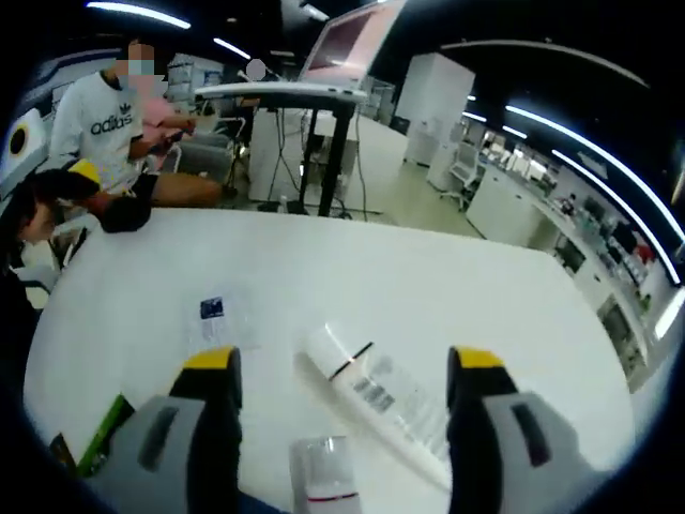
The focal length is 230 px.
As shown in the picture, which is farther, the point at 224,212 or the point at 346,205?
the point at 346,205

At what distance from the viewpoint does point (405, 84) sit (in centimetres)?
364.0

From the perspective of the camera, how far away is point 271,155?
1.479m

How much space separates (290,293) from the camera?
0.204 m

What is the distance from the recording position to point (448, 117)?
3.398 meters

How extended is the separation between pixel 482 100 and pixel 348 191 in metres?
4.258

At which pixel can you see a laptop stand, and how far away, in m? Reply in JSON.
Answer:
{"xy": [337, 129], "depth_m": 0.497}

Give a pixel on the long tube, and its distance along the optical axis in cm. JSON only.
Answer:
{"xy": [385, 398], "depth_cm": 11.9}

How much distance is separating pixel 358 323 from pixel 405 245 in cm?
16.1

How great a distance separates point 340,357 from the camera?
0.136 metres

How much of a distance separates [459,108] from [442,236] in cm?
456.5

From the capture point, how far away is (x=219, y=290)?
0.185 meters

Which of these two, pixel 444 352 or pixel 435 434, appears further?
pixel 444 352

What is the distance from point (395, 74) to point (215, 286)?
5443mm

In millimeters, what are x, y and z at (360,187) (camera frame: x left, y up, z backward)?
(-159, 544, -1801)

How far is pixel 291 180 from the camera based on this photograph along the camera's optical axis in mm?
1593

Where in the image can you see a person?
[112,123]

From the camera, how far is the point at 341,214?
1.751 m

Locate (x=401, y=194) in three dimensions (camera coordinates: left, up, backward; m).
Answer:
(-0.727, 0.710, -2.553)

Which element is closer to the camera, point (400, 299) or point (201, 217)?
point (400, 299)
